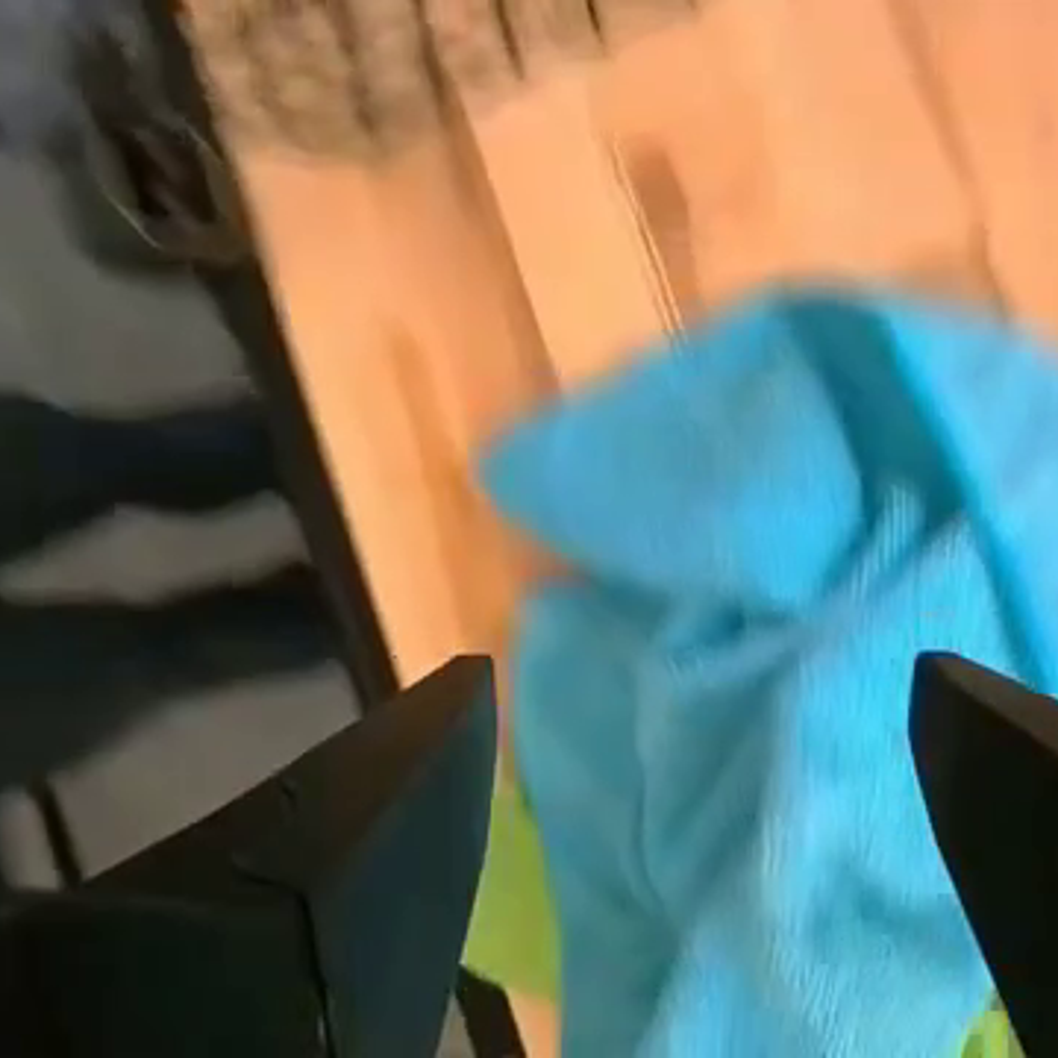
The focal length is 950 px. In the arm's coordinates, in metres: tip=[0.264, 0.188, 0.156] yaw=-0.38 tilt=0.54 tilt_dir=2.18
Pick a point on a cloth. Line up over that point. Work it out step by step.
Cloth: at (859, 486)
Spot straight below the gripper: (897, 581)
Error right in the picture: about -0.012 m
Error up in the picture: about 0.020 m
Picture right, in the arm's axes = (cos(yaw), sin(yaw)) = (cos(-0.38), sin(-0.38)) = (0.929, -0.371)
Picture up, in the arm's axes = (-sin(yaw), cos(yaw)) = (0.371, 0.929)
Move = error right * picture right + error up * picture up = -0.012 * (0.929, -0.371) + 0.020 * (0.371, 0.929) = (-0.004, 0.023) m
Goal = tip + move = (0.264, 0.188) + (-0.004, 0.023) = (0.260, 0.211) m
Length of the move = sqrt((-0.004)^2 + 0.023^2) = 0.023 m
Lined up already (within 0.02 m)? 0.023 >= 0.02, so no
